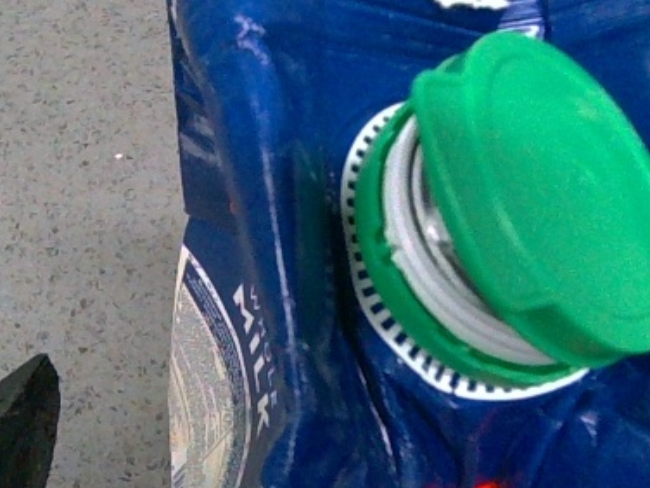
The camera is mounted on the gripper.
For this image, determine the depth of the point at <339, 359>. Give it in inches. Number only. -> 2.5
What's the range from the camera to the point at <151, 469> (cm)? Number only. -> 22.5
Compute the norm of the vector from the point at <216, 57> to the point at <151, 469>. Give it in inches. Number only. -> 7.6
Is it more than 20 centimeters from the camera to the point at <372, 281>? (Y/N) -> N
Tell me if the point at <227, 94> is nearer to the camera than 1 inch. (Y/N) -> N
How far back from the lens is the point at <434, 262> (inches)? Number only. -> 2.3
